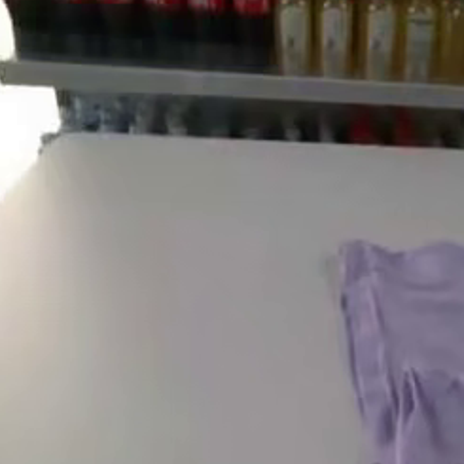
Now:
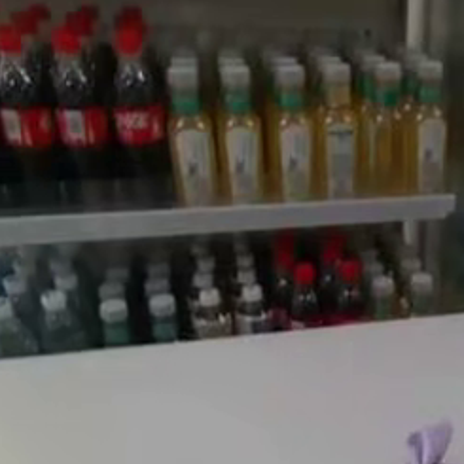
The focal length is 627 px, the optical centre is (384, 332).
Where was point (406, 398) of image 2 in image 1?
[427, 187]
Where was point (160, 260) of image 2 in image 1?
[255, 125]
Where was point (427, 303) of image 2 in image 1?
out of view
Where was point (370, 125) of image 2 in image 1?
[448, 18]
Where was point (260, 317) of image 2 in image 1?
hidden
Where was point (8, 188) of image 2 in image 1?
[142, 42]
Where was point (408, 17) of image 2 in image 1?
out of view
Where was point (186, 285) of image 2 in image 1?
hidden
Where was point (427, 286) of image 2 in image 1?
out of view
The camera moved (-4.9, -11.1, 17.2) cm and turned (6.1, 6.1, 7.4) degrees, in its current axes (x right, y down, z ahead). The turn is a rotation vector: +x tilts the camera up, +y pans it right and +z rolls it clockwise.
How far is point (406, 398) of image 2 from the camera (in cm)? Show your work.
In image 1: (427, 187)
Lens distortion: small
With the camera's turn undone = (427, 187) rotated by (-6.1, -6.1, -7.4) degrees = (346, 256)
Parallax in y = 256 − 398 = -142 px
Pixels from centre = 256 − 332 = -76 px
Depth = (focal length × move down − pixels from centre × move ahead) ÷ parallax = (627 × (-11.1) − (-76) × 17.2) ÷ (-142) = (-6959.7 − (-1307.2)) ÷ (-142) = -5652.5 ÷ (-142) = 39.8 cm
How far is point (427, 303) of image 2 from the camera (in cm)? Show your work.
In image 1: out of view, so can't triangulate
Depth ≈ 109.5 cm
